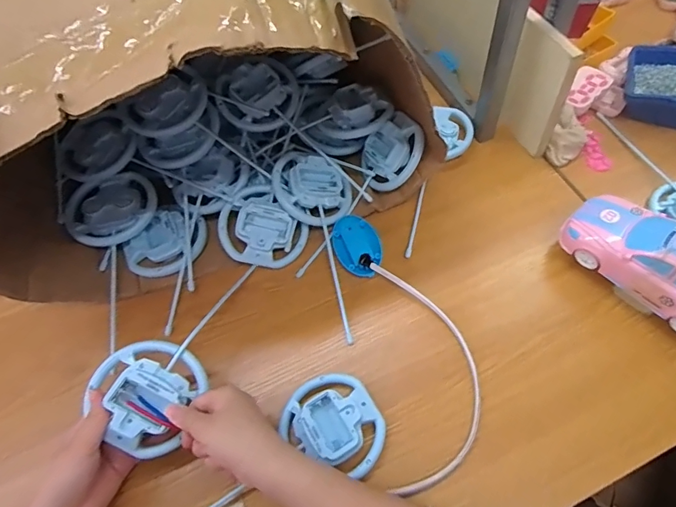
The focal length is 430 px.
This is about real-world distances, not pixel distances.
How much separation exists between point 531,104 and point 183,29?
42.4 cm

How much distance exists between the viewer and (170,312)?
51.1 cm

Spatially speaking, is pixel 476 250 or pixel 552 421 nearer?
pixel 552 421

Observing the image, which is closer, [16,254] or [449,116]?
[16,254]

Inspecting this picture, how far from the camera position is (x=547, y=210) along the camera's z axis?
0.540 m

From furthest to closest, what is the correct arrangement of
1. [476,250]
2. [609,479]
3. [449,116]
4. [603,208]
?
[449,116], [476,250], [603,208], [609,479]

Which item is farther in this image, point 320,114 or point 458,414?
point 320,114

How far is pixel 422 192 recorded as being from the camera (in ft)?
1.825

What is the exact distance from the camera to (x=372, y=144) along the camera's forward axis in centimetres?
55.6

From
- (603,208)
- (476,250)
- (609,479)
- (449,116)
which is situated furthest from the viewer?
(449,116)

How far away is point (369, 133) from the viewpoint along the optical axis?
0.538 metres

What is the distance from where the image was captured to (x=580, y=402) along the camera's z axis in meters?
0.416

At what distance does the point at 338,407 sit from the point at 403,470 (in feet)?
0.286

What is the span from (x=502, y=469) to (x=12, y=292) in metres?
0.505

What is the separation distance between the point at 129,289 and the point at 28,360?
12.6 centimetres

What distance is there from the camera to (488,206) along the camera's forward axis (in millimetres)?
558

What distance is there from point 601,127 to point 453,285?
1.097ft

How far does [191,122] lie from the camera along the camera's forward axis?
20.66 inches

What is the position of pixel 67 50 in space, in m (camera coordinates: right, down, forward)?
(-0.178, -0.135, 0.307)

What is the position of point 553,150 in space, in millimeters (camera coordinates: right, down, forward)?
(291, -138, 553)

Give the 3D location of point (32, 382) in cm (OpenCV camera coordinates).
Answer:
(-33.0, 14.0, 50.7)

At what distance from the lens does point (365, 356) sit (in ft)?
1.527

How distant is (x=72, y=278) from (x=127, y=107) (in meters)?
0.213
